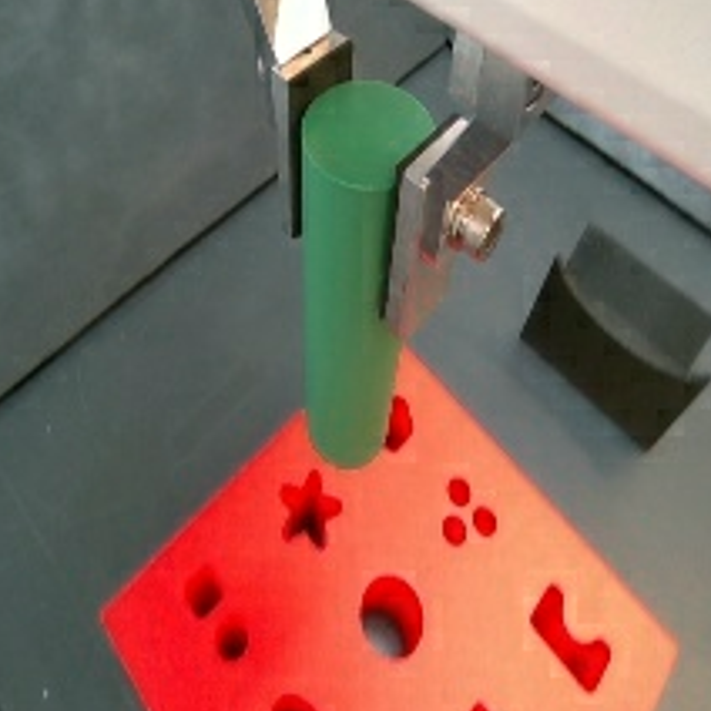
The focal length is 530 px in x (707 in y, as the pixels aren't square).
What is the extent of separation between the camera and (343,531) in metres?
0.310

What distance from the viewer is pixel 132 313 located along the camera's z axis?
0.418 m

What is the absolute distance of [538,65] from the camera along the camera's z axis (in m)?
0.072

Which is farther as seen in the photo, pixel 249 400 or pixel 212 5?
pixel 212 5

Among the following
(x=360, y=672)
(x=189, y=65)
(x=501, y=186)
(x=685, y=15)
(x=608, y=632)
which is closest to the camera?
(x=685, y=15)

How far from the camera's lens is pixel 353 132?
125 millimetres

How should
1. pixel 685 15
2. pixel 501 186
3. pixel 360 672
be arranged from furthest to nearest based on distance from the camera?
pixel 501 186
pixel 360 672
pixel 685 15

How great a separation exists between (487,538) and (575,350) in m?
0.166

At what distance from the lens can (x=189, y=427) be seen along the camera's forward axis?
38.1 centimetres

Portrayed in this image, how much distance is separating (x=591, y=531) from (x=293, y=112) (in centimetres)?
34.8

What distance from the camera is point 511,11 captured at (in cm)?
7.1

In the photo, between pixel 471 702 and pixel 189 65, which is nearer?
pixel 471 702

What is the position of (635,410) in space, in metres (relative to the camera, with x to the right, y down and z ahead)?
(0.213, 0.032, 0.410)

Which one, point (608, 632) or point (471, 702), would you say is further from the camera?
point (608, 632)

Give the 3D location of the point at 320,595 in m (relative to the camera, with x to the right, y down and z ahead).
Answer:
(-0.020, 0.100, 0.291)

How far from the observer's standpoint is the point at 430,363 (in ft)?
1.423

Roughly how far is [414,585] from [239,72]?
36.4cm

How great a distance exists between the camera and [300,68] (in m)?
0.124

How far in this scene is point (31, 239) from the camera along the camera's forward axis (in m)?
0.374

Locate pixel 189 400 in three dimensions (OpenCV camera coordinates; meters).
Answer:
(-0.126, 0.026, 0.391)

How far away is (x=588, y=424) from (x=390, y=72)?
34.6 cm

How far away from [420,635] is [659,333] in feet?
1.015

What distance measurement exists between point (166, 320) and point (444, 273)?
0.333 m
